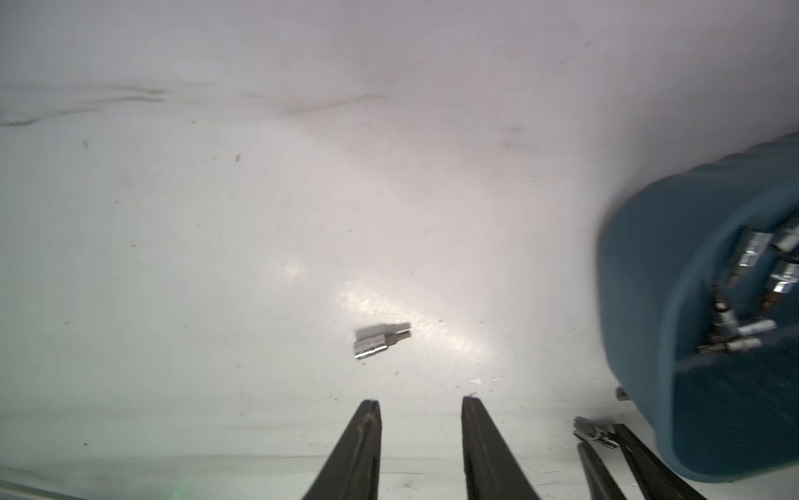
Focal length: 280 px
From the wrist camera view, how far is the dark teal storage box at [717, 403] from the fingertips in meters? Leave out the unit. 0.238
